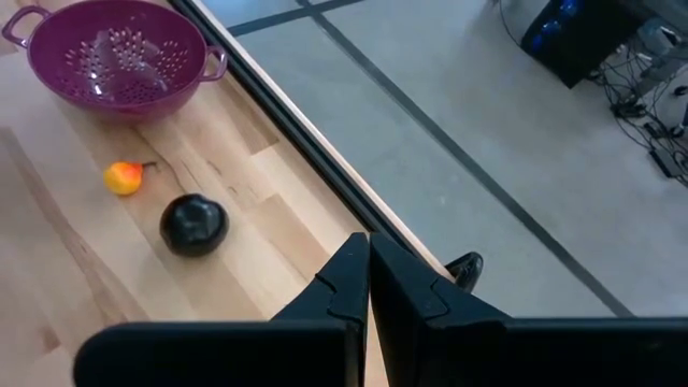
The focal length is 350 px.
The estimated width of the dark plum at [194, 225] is 5.6 cm.
